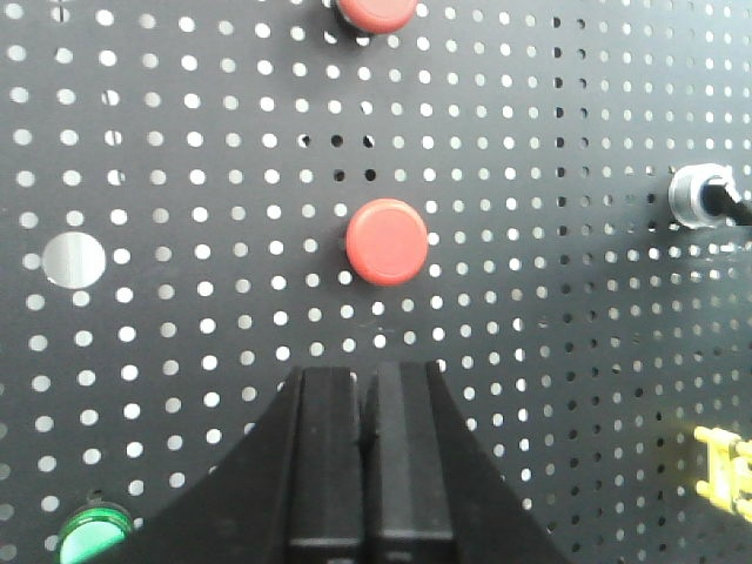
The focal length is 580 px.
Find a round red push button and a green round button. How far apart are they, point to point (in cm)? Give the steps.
Round red push button: at (388, 241), depth ≈ 25.1 cm
Green round button: at (92, 536), depth ≈ 21.9 cm
Gap across the image ≈ 15.9 cm
Depth gap = 25.1 − 21.9 = 3.2 cm
Straight-line distance = √(gap across the image² + depth gap²) = √(15.9² + 3.2²) = 16.2 cm
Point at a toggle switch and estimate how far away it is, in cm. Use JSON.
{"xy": [703, 197], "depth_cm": 32.6}
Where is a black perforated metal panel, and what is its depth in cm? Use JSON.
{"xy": [212, 354], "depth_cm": 24.8}
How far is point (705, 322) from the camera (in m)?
0.361
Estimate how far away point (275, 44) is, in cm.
25.4
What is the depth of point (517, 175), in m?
0.302
